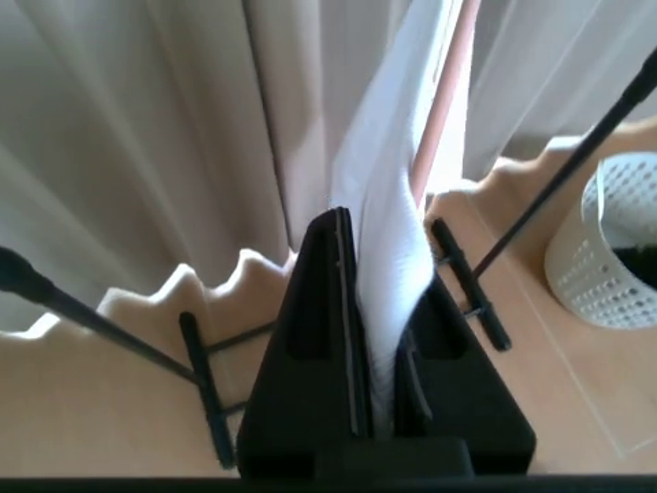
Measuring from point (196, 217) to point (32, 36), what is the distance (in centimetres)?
47.0

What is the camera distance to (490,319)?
3.953 ft

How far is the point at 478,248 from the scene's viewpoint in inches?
52.16

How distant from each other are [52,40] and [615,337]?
4.555ft

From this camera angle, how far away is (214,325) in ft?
4.019

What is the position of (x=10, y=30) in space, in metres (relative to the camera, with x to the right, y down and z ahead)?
(-0.344, -0.233, 0.476)

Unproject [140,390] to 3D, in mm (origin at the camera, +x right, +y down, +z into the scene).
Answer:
(-492, 376, 1159)

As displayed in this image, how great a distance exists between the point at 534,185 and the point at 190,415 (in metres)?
1.214

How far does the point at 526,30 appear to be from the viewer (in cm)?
87.6

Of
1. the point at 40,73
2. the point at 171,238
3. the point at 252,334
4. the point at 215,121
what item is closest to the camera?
the point at 40,73

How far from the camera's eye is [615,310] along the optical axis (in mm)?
1072

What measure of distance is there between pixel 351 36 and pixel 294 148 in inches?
9.23

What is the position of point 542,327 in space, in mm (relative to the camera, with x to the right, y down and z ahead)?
(584, 222, 1225)

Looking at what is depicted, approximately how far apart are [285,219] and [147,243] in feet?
1.031

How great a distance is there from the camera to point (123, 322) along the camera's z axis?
1229 millimetres

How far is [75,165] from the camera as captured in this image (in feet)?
2.257

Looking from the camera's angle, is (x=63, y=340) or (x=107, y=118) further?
(x=63, y=340)

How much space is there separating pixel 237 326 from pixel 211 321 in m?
0.075

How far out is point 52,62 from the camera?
0.527 meters

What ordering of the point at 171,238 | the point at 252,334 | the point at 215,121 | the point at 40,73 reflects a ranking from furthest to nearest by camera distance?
the point at 252,334 → the point at 171,238 → the point at 215,121 → the point at 40,73

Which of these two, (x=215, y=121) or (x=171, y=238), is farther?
(x=171, y=238)

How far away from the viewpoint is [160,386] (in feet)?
3.820

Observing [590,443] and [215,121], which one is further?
[590,443]
